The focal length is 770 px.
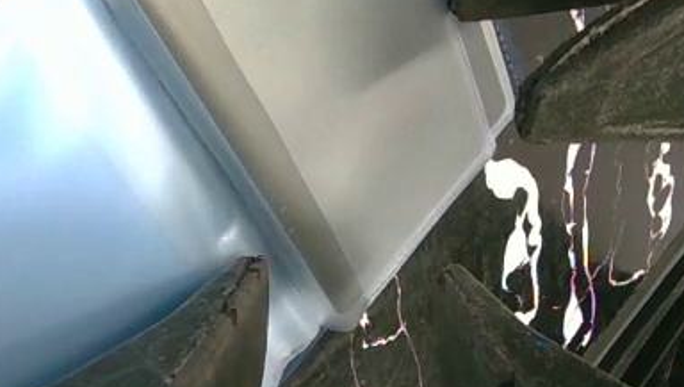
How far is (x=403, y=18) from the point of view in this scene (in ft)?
0.495

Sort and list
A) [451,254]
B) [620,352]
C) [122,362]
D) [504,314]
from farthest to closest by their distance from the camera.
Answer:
[620,352] → [451,254] → [504,314] → [122,362]

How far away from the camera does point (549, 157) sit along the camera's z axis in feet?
0.776

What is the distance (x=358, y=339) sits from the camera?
0.616 ft

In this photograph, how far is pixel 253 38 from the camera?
0.415 feet

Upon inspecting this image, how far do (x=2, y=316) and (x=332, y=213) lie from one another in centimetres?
6.5

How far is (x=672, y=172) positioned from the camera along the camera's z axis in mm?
322

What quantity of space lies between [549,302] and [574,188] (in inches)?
1.58

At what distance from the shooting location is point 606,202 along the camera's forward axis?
0.913 ft

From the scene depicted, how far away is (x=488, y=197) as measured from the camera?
0.707 ft

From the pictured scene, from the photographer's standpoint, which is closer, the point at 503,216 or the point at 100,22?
the point at 100,22

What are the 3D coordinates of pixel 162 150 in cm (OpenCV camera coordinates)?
(-2.8, -0.7, 12.3)

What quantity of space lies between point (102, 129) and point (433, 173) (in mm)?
82

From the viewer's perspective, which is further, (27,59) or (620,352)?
(620,352)

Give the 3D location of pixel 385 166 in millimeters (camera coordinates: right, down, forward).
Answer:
(9, -6, 160)

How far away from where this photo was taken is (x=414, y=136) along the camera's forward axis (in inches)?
6.46

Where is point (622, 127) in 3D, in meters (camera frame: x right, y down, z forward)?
(0.047, -0.011, 0.129)

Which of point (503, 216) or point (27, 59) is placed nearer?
point (27, 59)

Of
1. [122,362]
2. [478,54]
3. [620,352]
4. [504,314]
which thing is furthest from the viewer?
[620,352]

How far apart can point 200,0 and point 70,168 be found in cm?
3.2

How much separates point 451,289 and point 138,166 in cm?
5.5

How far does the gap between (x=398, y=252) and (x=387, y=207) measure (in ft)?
0.044

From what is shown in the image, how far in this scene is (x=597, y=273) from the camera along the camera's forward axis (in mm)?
288
